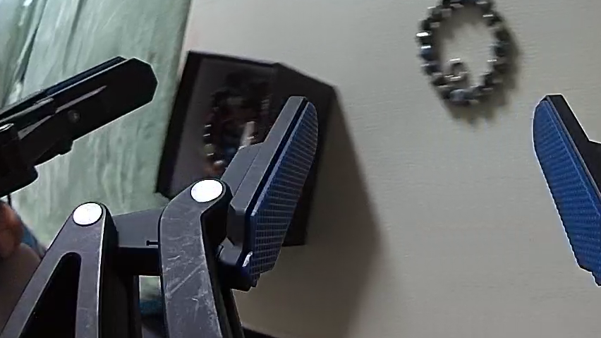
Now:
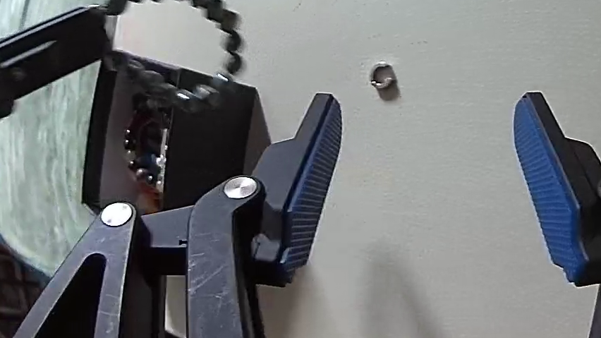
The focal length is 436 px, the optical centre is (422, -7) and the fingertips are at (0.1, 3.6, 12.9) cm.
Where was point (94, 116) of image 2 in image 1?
[175, 112]
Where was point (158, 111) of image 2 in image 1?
[239, 108]
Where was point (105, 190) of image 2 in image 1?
[178, 182]
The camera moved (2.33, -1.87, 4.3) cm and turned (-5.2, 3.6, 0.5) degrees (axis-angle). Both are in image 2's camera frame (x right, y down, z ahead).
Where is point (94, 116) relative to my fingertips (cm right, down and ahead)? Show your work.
In image 1: (175, 112)
Lens distortion: too large to triangulate
Depth ~ 22.2 cm
Right of the camera ~ -22.0 cm
Down from the camera ~ 8.3 cm
Offset = (right, down, depth) - fingertips = (-22.0, 8.3, 22.2) - (0.1, 3.6, 12.9) = (-22.1, 4.7, 9.3) cm
Would closing now pinch that exact spot? no
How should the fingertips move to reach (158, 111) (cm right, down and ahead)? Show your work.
In image 1: (239, 108)
Lens distortion: too large to triangulate
Depth ~ 23.5 cm
Right of the camera ~ -17.0 cm
Down from the camera ~ 7.6 cm
Offset = (right, down, depth) - fingertips = (-17.0, 7.6, 23.5) - (0.1, 3.6, 12.9) = (-17.1, 4.0, 10.6) cm
Would closing now pinch that exact spot? no
